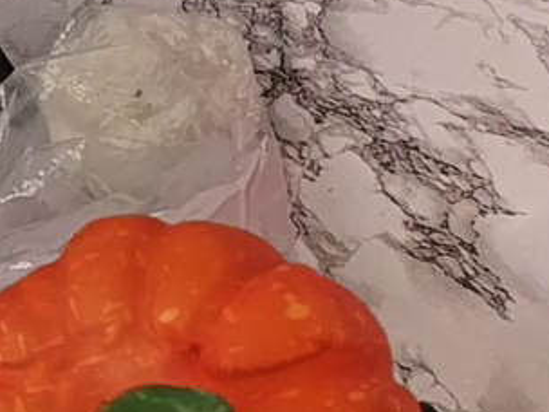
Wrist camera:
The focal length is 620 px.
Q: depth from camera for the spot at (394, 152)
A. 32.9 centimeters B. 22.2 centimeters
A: A.
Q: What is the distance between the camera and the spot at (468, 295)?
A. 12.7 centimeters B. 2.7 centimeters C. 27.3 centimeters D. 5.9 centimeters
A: C.
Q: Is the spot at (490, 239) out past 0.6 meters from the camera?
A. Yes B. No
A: B.
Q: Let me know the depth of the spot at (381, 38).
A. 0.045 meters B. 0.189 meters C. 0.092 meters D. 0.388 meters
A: D.
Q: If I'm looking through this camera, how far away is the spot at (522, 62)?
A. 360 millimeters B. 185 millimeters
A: A.
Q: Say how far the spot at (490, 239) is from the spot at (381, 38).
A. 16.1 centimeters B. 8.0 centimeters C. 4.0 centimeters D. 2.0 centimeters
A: A.
